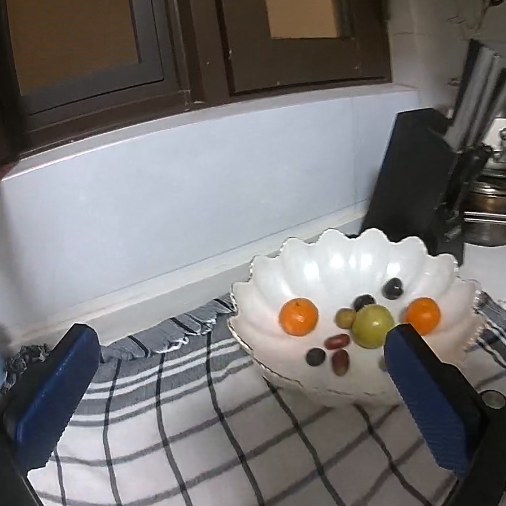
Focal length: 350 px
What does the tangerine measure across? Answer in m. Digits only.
0.046
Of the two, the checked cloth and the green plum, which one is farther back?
green plum
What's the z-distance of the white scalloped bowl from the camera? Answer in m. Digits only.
0.369
